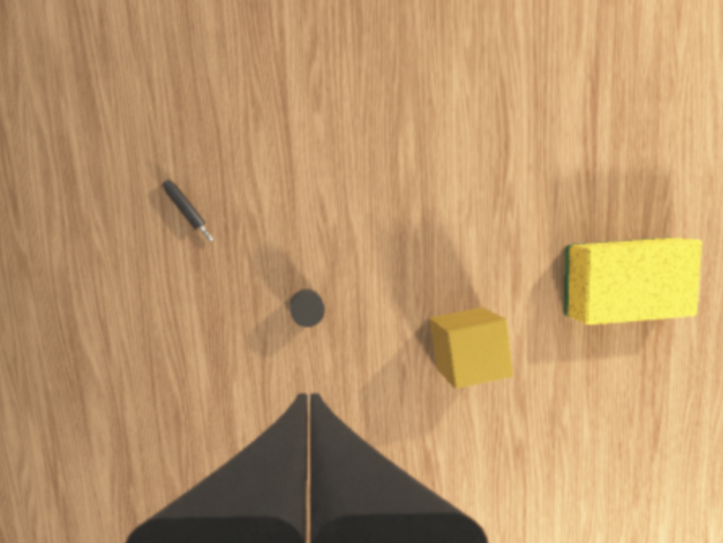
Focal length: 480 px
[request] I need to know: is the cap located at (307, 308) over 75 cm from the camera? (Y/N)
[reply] N
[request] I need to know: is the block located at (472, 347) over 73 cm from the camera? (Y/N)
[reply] N
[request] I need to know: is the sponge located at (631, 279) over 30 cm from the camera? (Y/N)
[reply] Y
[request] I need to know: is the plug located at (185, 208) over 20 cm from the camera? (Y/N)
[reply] Y
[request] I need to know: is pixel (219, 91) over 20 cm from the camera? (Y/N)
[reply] Y
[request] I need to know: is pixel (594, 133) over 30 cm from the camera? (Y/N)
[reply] Y
